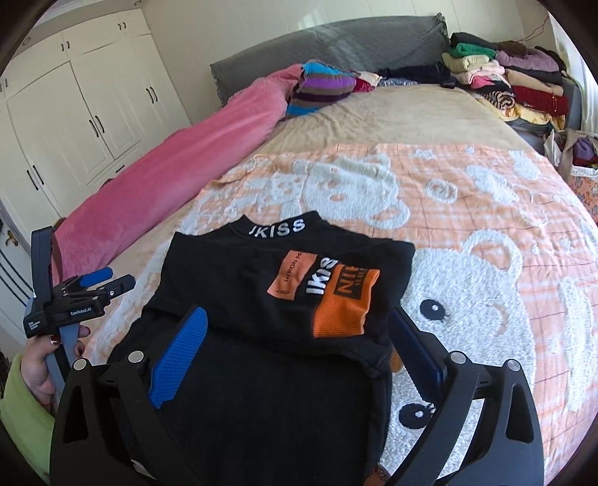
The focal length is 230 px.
Input: Along the viewing direction, how far away is the orange-and-white bear blanket at x=468, y=208?
Output: 0.287 meters
Input: What's the range from the camera to point x=197, y=112?
Output: 2.262 meters
Input: Between point x=181, y=362 and the pink duvet at x=168, y=178, what's closest to the camera?
Output: Point x=181, y=362
Input: Depth order question: does point x=406, y=294 come after point x=317, y=112 going away from the camera? Answer yes or no.
Output: No
